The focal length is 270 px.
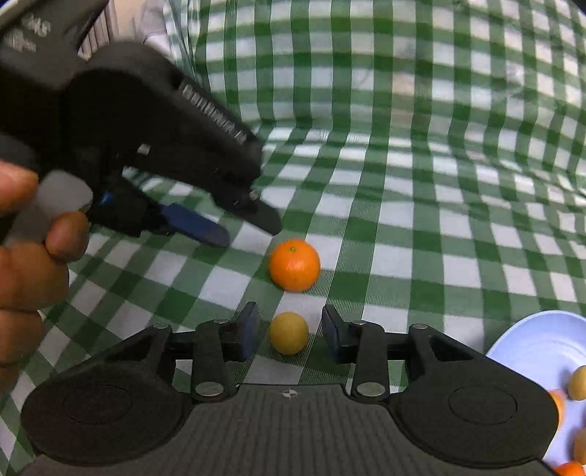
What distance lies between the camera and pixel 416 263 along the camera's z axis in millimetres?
205

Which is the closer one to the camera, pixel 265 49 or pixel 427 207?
pixel 427 207

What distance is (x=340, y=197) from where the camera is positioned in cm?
27.5

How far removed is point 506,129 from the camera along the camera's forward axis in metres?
0.294

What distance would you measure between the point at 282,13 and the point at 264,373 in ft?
1.507

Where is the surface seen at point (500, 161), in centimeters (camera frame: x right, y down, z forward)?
(31.4, -12.5, 30.6)

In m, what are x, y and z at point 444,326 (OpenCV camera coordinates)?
(0.108, 0.057, 0.164)

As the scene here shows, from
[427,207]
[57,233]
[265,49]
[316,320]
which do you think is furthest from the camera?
[265,49]

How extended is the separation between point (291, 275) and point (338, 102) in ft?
1.006

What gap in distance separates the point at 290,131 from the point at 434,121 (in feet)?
0.745

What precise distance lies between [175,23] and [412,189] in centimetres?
47.2

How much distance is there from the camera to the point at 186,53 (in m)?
0.360

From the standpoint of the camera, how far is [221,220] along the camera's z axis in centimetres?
26.4

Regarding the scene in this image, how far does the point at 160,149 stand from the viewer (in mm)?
98

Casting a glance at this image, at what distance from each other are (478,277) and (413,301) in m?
0.066

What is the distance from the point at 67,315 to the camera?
182 millimetres

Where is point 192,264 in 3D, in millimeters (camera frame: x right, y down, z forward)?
(-84, 17, 225)

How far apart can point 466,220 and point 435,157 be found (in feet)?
0.404

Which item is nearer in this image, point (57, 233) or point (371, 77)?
point (57, 233)

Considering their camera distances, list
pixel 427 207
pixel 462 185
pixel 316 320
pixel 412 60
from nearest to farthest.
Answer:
pixel 316 320
pixel 427 207
pixel 462 185
pixel 412 60

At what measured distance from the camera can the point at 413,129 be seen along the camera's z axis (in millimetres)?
358

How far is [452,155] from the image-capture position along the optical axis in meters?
0.318

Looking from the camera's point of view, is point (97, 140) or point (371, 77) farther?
point (371, 77)
